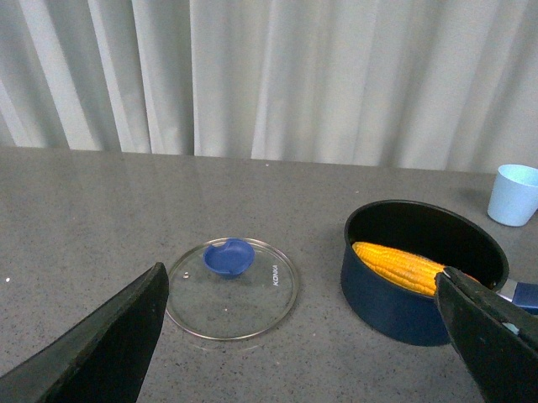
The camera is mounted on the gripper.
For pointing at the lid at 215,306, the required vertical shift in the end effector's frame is down.
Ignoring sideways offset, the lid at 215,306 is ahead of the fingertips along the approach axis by 8.0 inches.
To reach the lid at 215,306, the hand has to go left.
